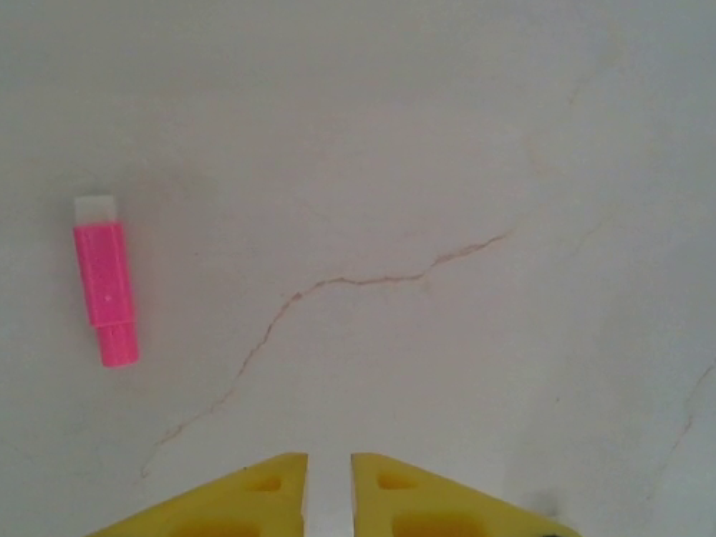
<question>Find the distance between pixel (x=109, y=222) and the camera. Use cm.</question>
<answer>Approximately 12.9 centimeters.</answer>
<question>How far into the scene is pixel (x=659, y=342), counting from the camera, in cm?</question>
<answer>Around 20.5 centimeters.</answer>
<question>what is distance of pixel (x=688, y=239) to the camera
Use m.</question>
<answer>Maybe 0.204 meters.</answer>
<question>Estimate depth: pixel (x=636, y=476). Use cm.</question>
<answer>Depth: 20.8 centimeters.</answer>
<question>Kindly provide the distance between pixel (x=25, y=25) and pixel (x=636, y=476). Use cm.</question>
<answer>About 23.7 centimeters apart.</answer>
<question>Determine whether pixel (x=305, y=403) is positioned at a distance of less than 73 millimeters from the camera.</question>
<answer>nope</answer>
